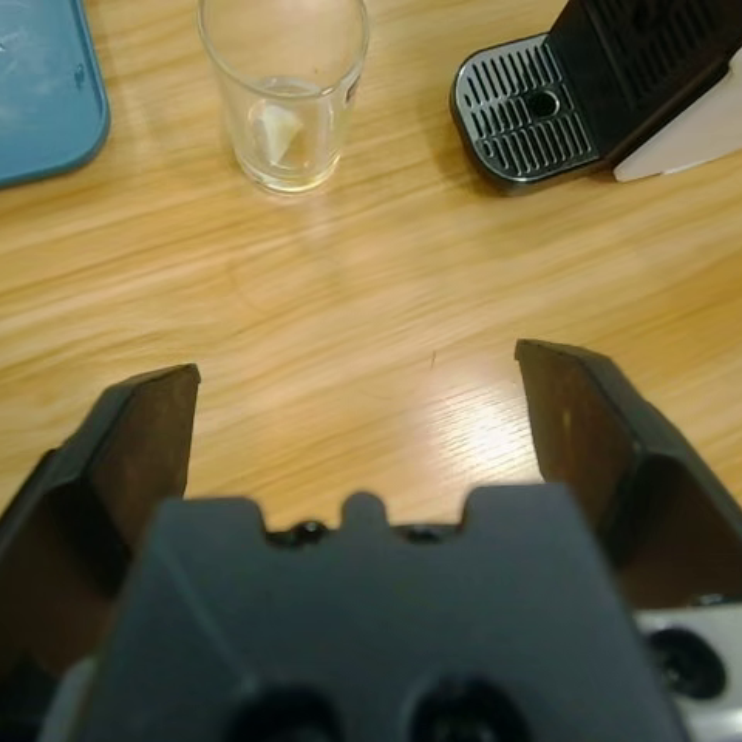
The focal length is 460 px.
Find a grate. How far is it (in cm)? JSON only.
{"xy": [517, 112], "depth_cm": 26.8}
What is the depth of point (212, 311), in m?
0.263
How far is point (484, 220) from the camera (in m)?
0.287
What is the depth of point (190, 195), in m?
0.265
